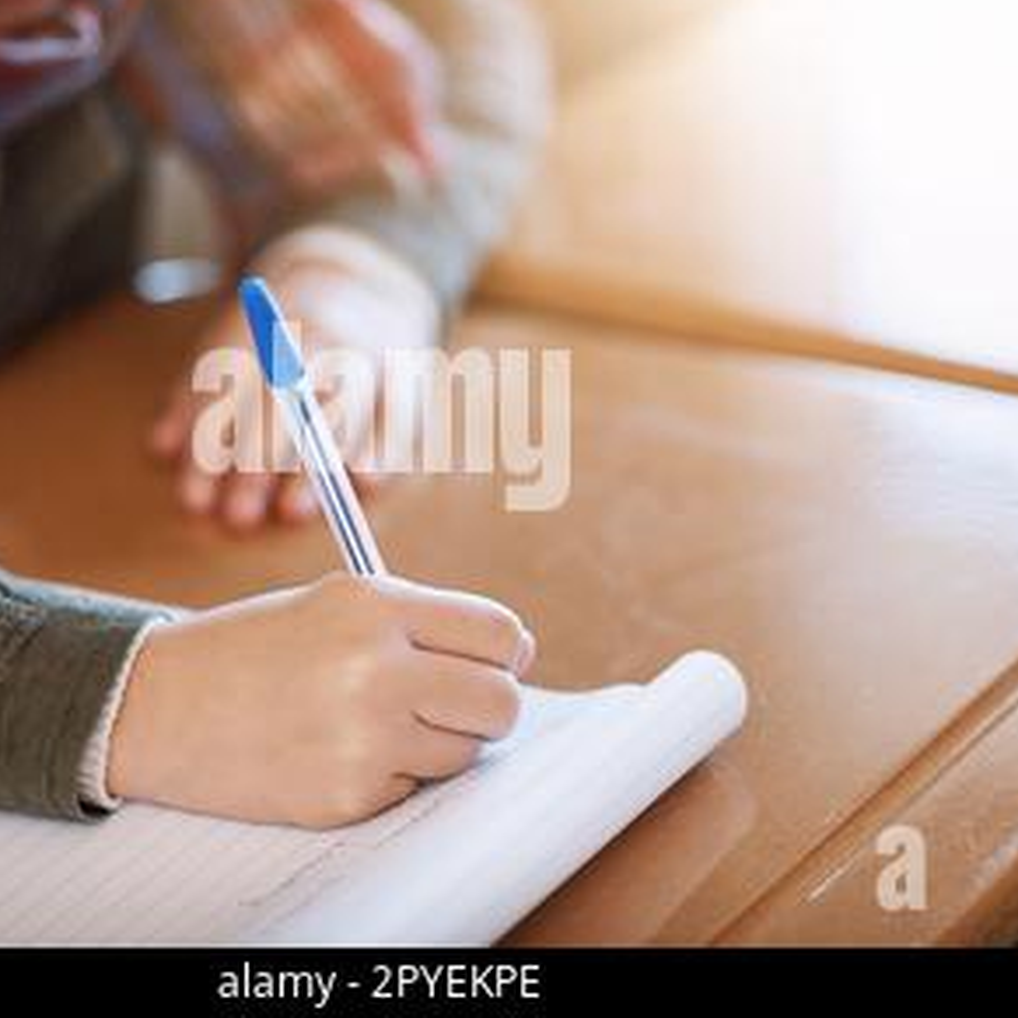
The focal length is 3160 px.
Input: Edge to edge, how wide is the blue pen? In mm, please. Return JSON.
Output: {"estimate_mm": 9}
